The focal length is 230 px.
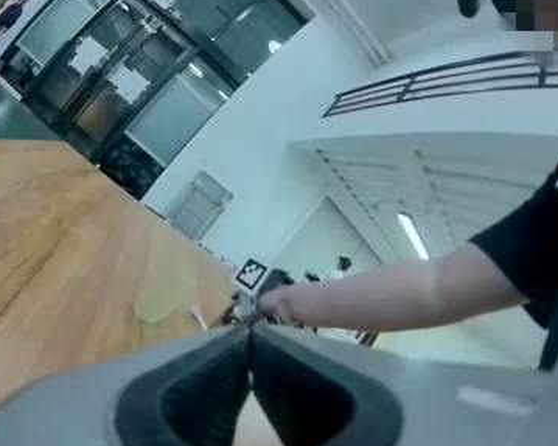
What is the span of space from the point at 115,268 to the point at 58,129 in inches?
142.88

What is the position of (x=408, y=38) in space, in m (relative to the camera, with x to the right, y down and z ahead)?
(2.151, -2.832, 2.931)

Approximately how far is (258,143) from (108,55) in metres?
2.596

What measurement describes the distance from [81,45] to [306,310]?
4184mm

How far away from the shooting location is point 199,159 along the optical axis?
3.000 metres

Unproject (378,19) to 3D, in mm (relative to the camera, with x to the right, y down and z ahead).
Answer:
(1757, -3239, 2985)

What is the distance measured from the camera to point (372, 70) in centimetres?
366.6

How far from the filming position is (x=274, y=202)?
11.815 feet

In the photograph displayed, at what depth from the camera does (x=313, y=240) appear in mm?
4232

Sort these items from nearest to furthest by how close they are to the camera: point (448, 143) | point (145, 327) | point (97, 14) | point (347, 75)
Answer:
point (145, 327) < point (448, 143) < point (97, 14) < point (347, 75)

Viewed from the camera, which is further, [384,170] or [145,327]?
[384,170]

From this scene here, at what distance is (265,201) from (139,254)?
120.92 inches

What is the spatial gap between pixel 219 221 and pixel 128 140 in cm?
179.3

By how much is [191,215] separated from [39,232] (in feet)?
9.369

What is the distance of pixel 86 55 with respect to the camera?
2.136 metres

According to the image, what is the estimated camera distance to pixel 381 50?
335.3cm

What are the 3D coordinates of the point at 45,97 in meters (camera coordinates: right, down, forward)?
(-3.221, -1.784, 2.042)

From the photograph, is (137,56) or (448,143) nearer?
(448,143)

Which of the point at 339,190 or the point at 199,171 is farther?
the point at 339,190

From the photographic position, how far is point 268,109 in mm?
3226

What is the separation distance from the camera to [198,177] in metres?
2.950

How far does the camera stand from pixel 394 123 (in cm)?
194.3

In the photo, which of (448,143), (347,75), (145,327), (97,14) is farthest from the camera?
(347,75)
